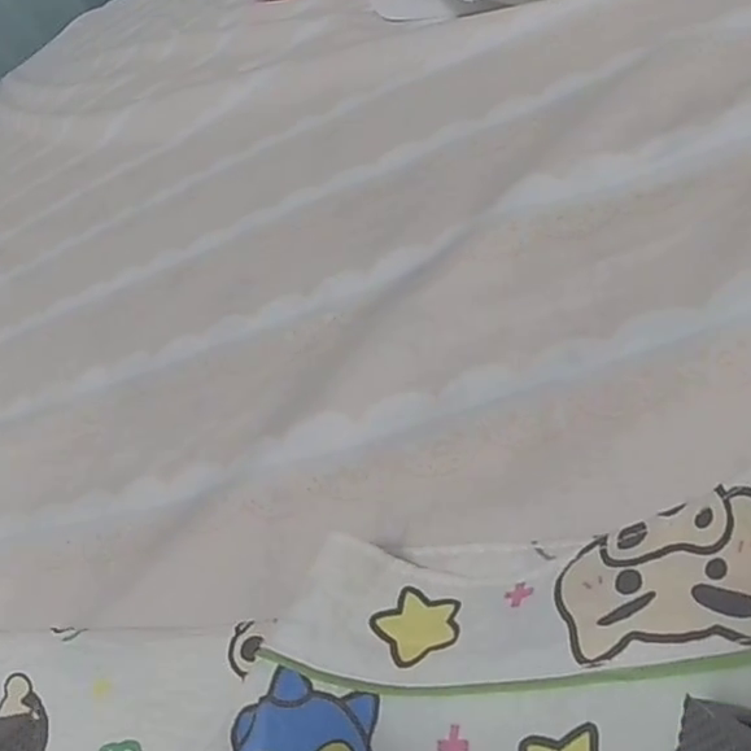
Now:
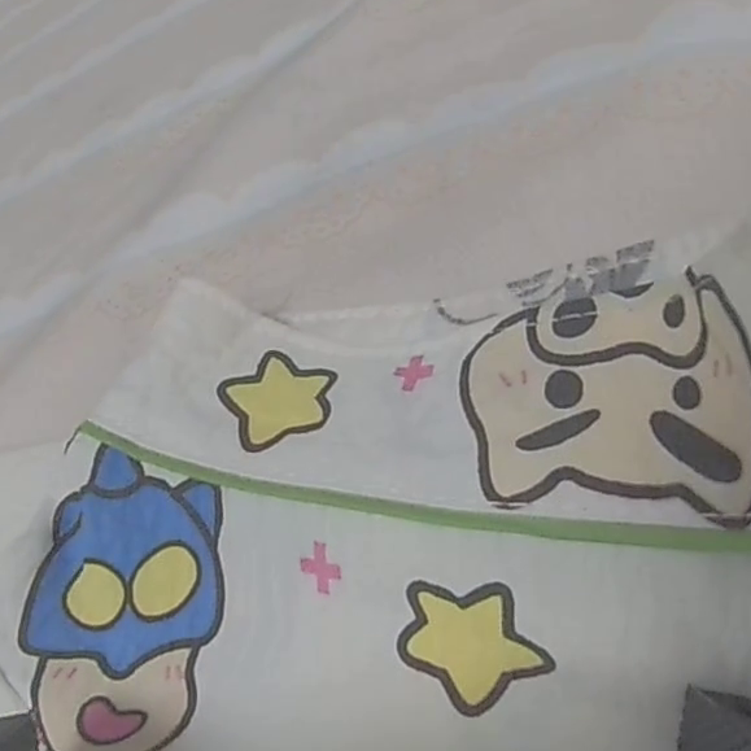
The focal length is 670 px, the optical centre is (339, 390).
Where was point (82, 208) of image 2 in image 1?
[217, 402]
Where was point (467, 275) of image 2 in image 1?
[564, 520]
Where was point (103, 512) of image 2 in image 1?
[277, 718]
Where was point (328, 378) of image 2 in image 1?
[454, 605]
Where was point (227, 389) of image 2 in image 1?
[377, 621]
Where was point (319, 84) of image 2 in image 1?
[433, 318]
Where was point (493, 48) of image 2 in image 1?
[583, 302]
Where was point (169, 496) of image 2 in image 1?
[334, 704]
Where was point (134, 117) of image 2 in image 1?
[259, 317]
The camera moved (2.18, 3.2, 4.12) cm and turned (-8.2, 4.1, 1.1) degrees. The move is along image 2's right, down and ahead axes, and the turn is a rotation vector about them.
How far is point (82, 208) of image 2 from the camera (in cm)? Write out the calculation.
In image 1: (217, 402)
Lens distortion: too large to triangulate
Depth by eye ≈ 22.5 cm
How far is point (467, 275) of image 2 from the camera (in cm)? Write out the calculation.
In image 1: (564, 520)
Lens distortion: too large to triangulate
Depth by eye ≈ 13.7 cm
